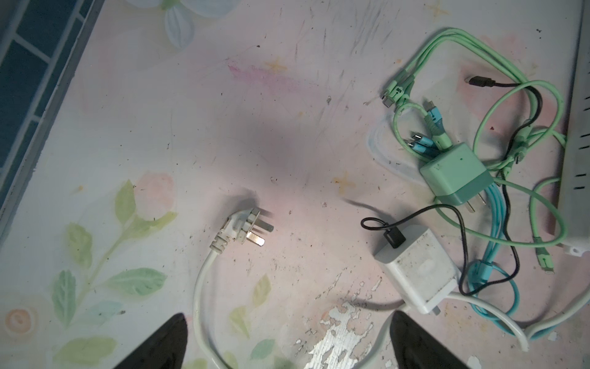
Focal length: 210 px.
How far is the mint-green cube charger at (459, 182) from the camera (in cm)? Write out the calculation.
True size ≈ 4.9 cm
Opposite edges: (440, 154), (470, 198)
Size in pixels = √((470 − 440)² + (198 − 154)²) = 53 px
Depth = focal length × true size ÷ size in pixels = 210 × 4.9 ÷ 53 = 19.4 cm
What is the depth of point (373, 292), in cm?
21.8
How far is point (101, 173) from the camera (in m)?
0.204
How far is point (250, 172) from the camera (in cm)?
21.4
